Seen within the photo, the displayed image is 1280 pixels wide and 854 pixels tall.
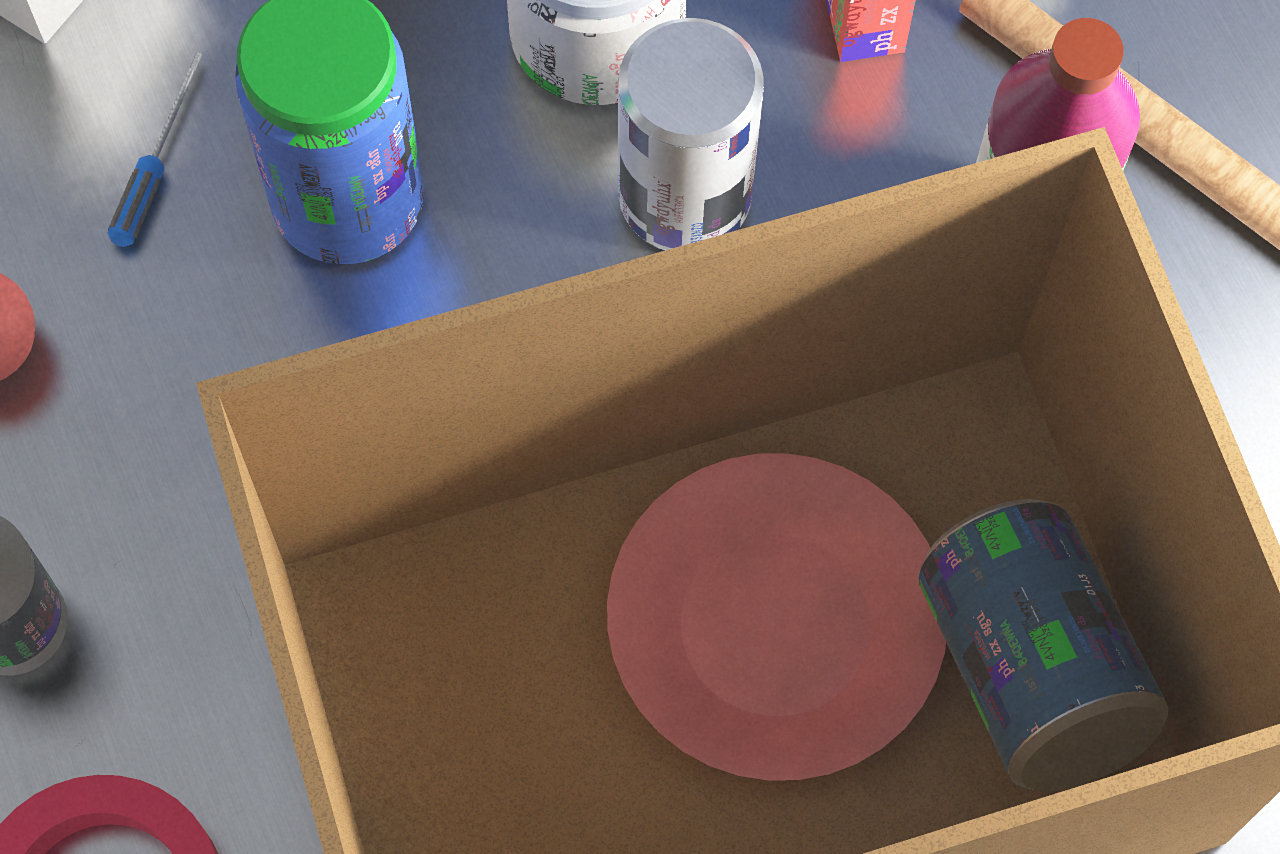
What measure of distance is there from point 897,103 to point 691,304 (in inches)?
10.97

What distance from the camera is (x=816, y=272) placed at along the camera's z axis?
43.19 inches

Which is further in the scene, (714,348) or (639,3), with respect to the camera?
(639,3)

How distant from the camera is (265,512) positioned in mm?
1157

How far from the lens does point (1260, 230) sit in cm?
127.9

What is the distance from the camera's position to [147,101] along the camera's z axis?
4.317ft

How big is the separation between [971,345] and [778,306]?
0.15 m

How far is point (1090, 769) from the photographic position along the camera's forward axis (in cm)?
113.8

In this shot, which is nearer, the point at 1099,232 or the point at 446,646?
the point at 1099,232

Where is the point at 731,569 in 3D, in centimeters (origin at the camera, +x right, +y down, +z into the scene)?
(4.3, 6.6, 122.3)

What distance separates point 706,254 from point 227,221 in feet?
1.11

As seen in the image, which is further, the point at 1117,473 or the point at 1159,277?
the point at 1117,473

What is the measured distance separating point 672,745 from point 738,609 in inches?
2.78

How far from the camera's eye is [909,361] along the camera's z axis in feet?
4.05

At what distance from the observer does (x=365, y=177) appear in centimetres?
120.0

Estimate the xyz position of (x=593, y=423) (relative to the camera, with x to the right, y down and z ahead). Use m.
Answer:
(-0.021, -0.002, 1.180)

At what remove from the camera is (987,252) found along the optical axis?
1.14 metres

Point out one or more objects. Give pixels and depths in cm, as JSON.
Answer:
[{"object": "screwdriver", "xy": [144, 180], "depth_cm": 128.4}]
